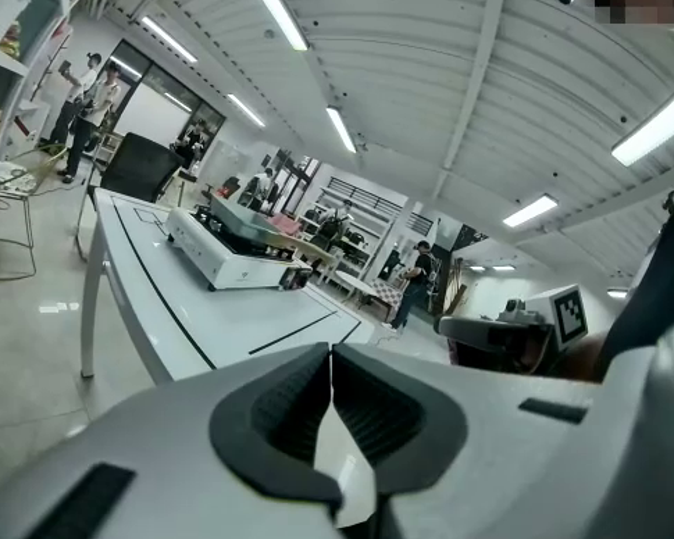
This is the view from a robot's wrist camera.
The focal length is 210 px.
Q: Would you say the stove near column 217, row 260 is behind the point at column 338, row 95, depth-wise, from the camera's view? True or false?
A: false
